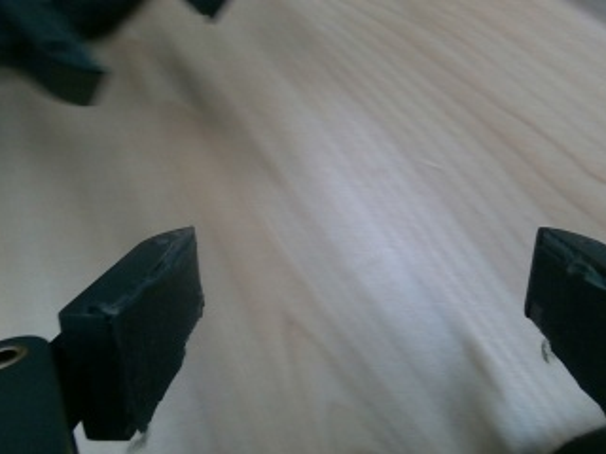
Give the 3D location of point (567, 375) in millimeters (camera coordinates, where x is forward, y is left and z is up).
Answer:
(120, -81, -46)

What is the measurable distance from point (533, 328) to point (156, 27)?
24.4cm

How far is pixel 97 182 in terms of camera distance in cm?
19.1

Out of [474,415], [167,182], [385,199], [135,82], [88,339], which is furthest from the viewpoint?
[135,82]

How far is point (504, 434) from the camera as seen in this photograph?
0.116m

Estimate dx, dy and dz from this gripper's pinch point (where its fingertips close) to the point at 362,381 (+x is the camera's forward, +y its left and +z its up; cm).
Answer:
(1.9, -0.3, -4.1)

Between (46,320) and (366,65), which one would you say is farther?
(366,65)

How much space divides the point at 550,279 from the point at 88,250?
0.549 ft

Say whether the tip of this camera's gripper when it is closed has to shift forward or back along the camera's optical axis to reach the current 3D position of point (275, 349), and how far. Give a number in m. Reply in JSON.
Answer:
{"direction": "forward", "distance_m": 0.029}

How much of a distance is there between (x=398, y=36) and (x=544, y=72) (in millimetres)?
71

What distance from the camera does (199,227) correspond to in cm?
17.0

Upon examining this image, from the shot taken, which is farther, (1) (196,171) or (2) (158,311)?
(1) (196,171)

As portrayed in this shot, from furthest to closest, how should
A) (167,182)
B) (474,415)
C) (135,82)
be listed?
1. (135,82)
2. (167,182)
3. (474,415)

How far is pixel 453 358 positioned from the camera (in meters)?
0.128

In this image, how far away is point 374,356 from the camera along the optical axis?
0.437 feet

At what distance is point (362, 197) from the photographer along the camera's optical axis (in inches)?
6.40

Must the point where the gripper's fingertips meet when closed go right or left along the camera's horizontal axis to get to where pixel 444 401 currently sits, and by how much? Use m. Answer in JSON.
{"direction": "right", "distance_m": 0.027}

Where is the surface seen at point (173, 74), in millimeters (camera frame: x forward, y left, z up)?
(218, 67, 79)

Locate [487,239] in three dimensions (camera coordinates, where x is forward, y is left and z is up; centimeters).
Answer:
(14.5, -6.7, -0.4)

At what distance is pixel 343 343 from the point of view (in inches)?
5.40

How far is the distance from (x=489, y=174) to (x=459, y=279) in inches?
1.83

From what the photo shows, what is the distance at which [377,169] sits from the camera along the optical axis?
0.550ft

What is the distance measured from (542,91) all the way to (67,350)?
0.194 m

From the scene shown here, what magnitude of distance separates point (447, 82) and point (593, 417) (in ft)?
0.466

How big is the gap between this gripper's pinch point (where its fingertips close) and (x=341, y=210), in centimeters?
5.2

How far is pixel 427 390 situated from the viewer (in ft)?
0.411

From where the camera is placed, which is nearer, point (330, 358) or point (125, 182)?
point (330, 358)
